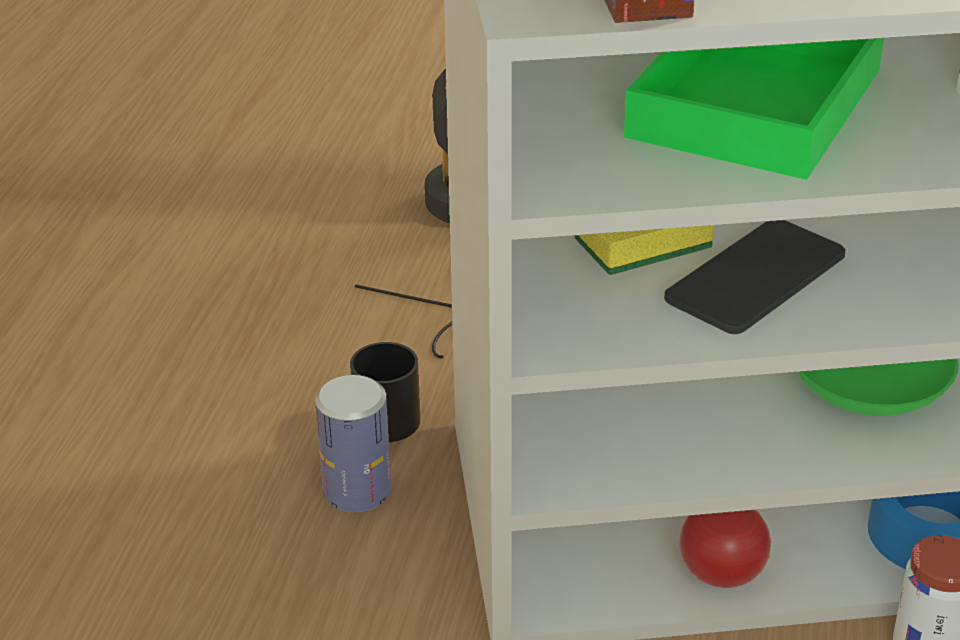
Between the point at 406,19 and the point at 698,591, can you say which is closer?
the point at 698,591

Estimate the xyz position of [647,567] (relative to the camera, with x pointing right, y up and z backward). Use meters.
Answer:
(0.152, -0.224, -1.500)

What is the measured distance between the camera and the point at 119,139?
2.183 m

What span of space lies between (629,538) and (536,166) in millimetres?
438

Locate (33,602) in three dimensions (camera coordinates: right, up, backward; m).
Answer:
(-0.403, -0.255, -1.496)

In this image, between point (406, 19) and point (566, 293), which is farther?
point (406, 19)

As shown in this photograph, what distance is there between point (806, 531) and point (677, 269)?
315 millimetres

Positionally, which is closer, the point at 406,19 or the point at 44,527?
the point at 44,527

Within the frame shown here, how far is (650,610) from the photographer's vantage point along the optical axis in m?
1.456

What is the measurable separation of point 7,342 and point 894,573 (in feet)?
3.186

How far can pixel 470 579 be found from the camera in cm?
151.3

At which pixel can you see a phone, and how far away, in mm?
[754, 275], 1360 mm

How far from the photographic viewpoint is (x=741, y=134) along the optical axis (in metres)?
1.228

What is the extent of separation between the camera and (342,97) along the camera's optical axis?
89.39 inches

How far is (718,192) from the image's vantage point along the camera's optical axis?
1.210 metres

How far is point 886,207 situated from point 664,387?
0.333 metres

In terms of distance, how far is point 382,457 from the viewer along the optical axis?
156.2 centimetres

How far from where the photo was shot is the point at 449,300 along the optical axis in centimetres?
187.4
